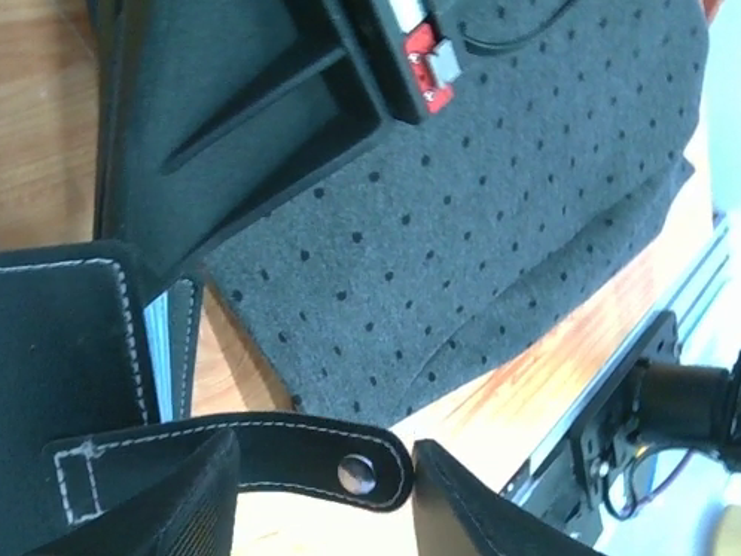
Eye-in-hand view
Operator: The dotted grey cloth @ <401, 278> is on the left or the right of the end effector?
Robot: Right
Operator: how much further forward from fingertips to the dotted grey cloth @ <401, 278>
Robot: Approx. 11.4 cm
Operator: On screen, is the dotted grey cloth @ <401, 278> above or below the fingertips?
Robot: Above
